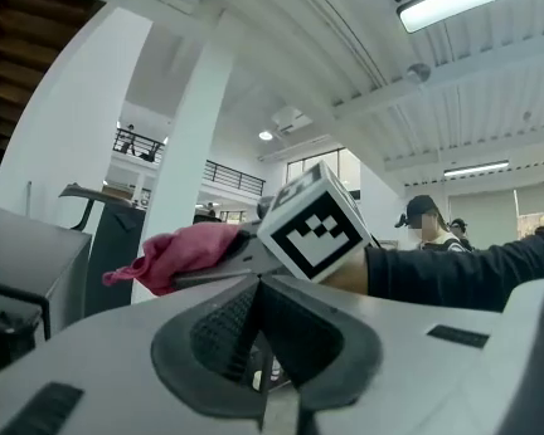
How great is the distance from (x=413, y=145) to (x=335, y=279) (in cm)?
358.5

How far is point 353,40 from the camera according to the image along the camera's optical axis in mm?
1169

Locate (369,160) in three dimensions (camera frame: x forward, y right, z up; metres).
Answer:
(2.953, 1.662, 0.914)

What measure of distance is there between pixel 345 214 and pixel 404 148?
144.76 inches

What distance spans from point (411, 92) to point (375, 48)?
56.4cm

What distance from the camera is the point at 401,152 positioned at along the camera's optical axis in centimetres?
296.4

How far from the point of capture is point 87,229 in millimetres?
918

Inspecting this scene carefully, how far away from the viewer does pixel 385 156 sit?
3194 millimetres

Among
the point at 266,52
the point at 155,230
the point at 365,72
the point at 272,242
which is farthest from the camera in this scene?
the point at 365,72

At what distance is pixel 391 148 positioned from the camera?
9.489 ft

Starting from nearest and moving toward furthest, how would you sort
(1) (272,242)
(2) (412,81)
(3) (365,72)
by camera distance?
(1) (272,242) → (2) (412,81) → (3) (365,72)

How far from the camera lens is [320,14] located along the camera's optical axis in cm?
97.0

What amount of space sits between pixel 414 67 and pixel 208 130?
161.8cm

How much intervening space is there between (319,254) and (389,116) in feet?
9.277

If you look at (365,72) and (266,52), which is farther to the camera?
(365,72)

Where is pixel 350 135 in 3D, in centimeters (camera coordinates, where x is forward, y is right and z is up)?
(238.7, 111.1, 110.3)

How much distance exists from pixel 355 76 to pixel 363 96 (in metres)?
0.291

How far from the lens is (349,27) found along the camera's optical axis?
1.042 metres

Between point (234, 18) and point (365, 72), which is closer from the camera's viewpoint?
point (234, 18)

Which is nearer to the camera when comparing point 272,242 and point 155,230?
point 272,242

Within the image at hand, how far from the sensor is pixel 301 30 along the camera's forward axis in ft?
3.770

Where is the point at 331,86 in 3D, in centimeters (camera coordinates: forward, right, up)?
(177.0, 70.1, 143.2)

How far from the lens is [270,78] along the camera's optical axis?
4.889ft
